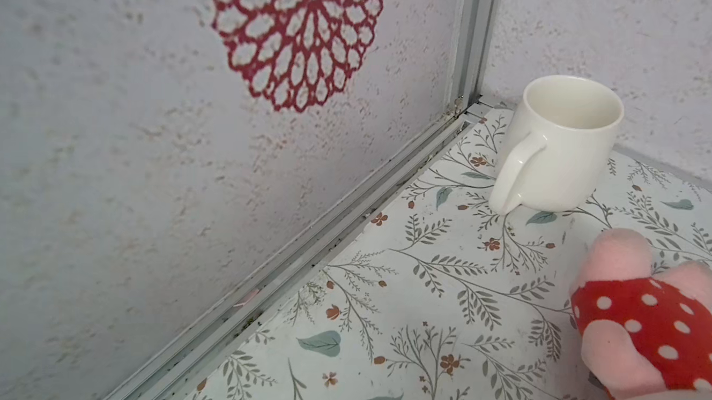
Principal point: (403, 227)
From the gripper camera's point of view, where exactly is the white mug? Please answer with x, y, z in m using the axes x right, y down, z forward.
[0.141, -0.068, 0.281]
